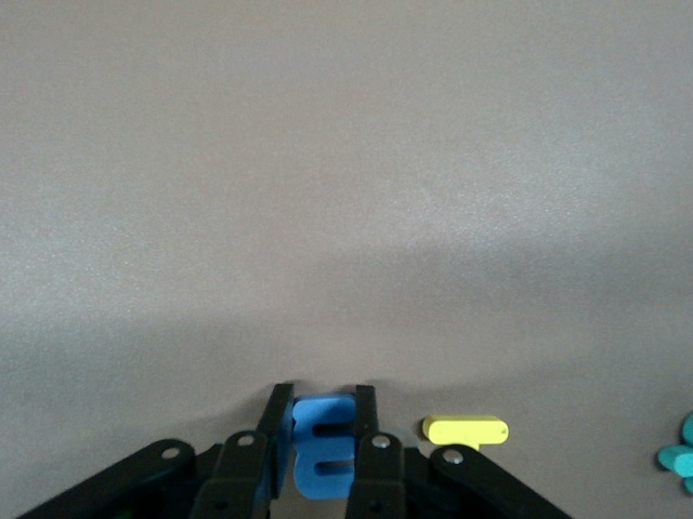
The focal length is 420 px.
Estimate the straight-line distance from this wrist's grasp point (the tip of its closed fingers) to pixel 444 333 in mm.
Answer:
59

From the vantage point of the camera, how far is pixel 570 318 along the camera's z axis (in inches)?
6.81

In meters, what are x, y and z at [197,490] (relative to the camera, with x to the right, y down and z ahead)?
(-0.039, 0.058, 0.106)

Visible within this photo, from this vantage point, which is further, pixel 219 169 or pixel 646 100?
pixel 646 100

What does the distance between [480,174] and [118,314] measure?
150 mm

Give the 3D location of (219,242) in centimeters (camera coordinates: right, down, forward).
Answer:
(-4.9, -0.8, 15.8)

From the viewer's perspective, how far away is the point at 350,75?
166mm

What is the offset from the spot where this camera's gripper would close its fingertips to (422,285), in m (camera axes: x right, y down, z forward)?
(0.039, -0.054, 0.002)

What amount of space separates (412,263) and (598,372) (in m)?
0.091

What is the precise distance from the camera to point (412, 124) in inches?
6.62

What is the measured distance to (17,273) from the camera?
150 millimetres

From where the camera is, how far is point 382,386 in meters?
0.163

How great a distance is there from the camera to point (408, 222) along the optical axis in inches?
6.56

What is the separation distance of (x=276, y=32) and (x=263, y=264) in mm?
91

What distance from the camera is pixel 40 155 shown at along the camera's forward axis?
6.00 inches

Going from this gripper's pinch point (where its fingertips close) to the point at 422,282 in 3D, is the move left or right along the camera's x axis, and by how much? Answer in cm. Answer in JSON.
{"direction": "right", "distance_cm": 3.9}

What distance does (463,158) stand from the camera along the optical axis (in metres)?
0.170

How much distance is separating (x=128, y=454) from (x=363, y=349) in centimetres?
9.4

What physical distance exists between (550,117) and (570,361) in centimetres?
10.2

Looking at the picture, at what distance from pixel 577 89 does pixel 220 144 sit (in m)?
0.150

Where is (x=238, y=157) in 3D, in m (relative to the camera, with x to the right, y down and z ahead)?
(-0.043, -0.041, 0.160)

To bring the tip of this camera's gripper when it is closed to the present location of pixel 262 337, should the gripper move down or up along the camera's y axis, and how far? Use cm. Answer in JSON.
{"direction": "up", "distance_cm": 3.4}

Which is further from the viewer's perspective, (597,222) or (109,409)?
(597,222)

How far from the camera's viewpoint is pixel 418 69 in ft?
0.555

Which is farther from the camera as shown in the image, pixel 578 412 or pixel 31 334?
pixel 578 412
